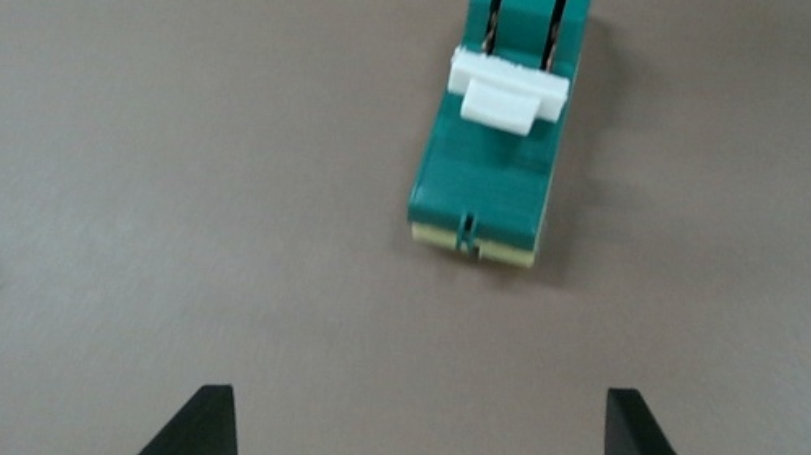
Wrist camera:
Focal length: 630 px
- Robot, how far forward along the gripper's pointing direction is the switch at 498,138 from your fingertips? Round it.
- Approximately 0.05m.
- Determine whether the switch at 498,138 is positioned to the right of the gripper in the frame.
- yes
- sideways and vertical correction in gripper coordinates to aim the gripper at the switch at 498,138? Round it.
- 0.02m right, 0.07m up.
